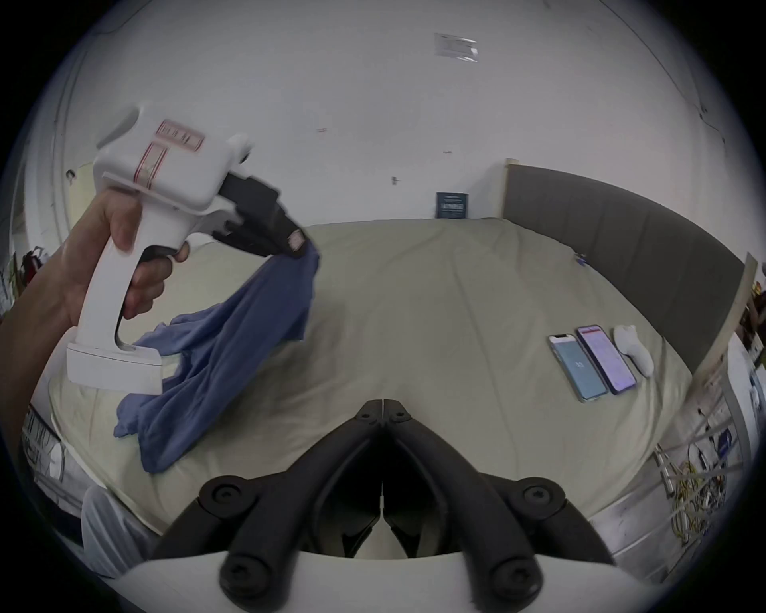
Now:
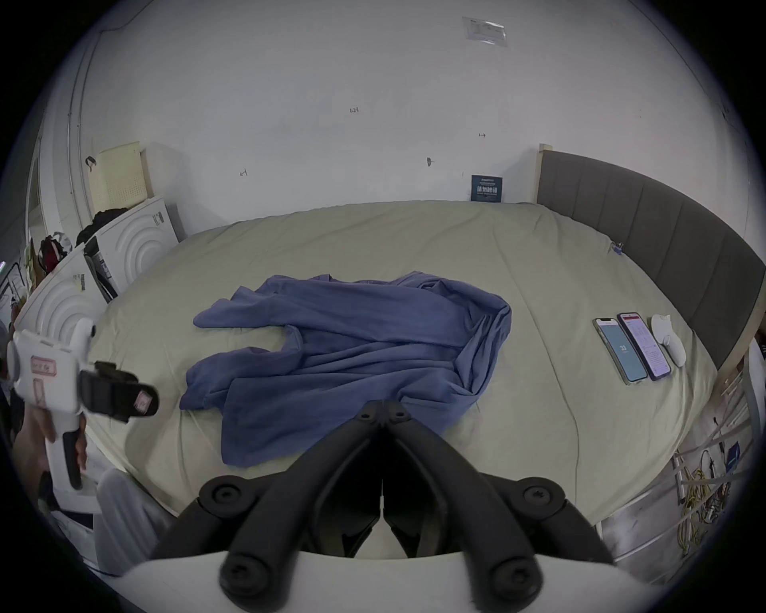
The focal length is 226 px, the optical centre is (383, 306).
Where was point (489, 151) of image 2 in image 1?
[455, 168]
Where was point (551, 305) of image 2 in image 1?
[501, 325]
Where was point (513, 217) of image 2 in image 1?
[475, 233]
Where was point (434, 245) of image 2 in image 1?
[388, 268]
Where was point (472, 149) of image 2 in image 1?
[438, 166]
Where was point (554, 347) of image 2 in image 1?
[500, 369]
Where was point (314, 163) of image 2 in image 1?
[282, 184]
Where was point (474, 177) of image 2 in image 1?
[439, 195]
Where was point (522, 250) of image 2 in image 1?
[478, 269]
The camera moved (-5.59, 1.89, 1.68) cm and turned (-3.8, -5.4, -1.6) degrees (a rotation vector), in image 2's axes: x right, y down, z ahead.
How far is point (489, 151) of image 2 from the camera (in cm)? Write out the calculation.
In image 1: (455, 168)
Lens distortion: too large to triangulate
Depth: about 87.7 cm
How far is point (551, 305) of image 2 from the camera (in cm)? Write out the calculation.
In image 1: (501, 325)
Lens distortion: too large to triangulate
Depth: about 33.7 cm
